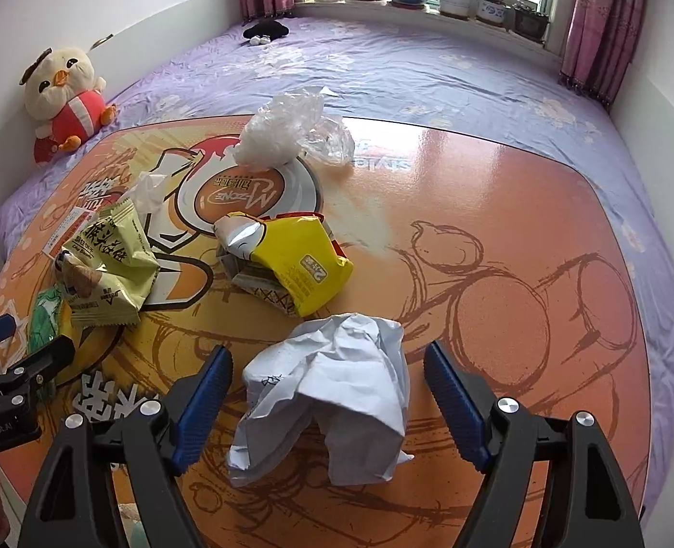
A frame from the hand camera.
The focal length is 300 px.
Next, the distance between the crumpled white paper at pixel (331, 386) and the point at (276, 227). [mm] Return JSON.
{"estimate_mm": 72}
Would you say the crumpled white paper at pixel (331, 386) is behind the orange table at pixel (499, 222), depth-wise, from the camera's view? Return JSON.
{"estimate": false}
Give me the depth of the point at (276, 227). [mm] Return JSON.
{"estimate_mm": 122}
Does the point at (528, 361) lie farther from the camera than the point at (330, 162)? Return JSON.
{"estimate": false}
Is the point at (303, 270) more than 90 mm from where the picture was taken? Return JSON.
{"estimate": true}
